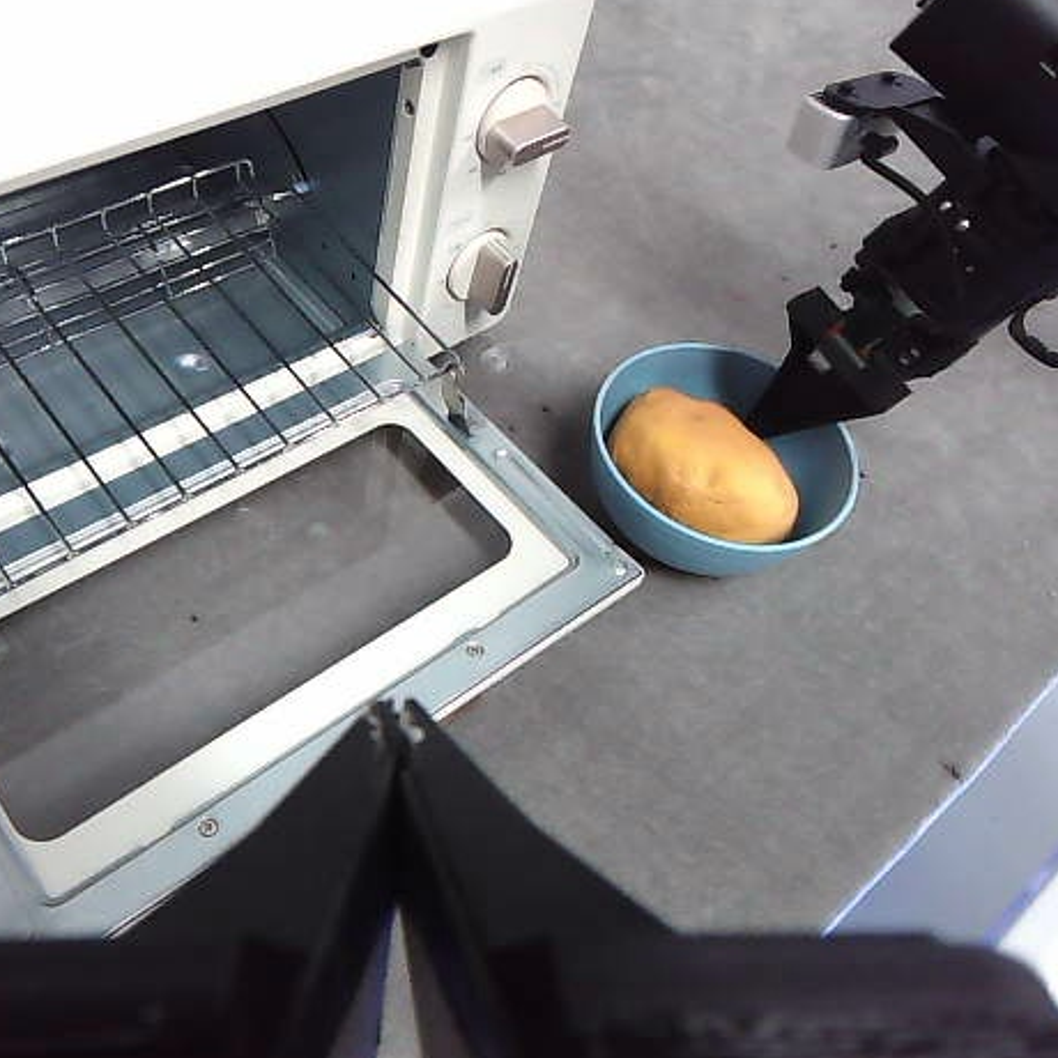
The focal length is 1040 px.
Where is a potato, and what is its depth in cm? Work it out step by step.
Location: (691, 458)
Edges: (625, 408), (789, 531)
Apparent size = √((789 - 625)² + (531 - 408)²) = 205 px
Actual size ≈ 9.1 cm
Distance = focal length · actual size / apparent size = 1040 · 9.1 / 205 = 46.2 cm
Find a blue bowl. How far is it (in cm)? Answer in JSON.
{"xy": [819, 458], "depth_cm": 48.7}
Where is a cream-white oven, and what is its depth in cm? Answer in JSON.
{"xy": [180, 546], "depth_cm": 47.8}
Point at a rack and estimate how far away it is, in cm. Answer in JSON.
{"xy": [33, 412], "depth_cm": 47.6}
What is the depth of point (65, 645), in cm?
44.2
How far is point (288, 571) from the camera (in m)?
0.476
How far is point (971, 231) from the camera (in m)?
0.382
